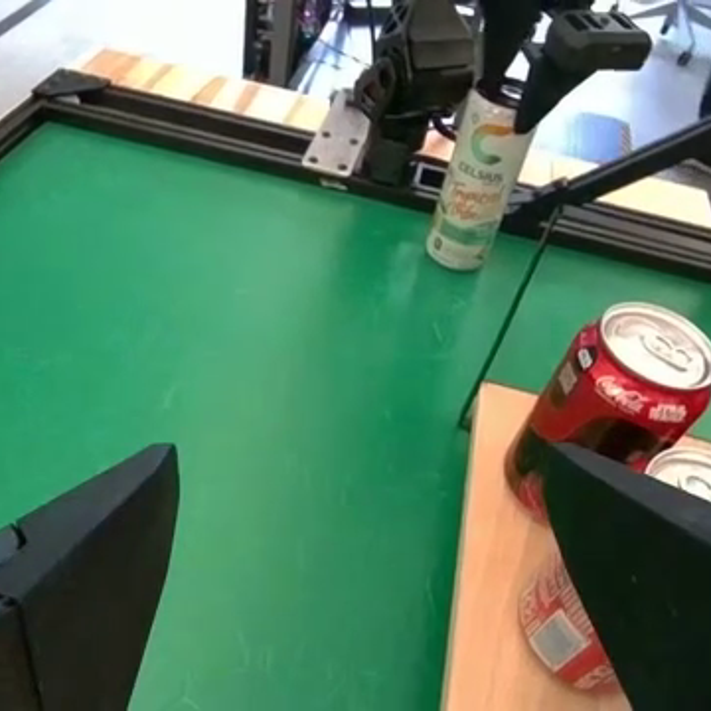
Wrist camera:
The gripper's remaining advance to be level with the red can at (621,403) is 16.7 centimeters.
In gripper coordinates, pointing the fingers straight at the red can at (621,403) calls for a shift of 13.2 centimeters to the right and 6.0 centimeters down.
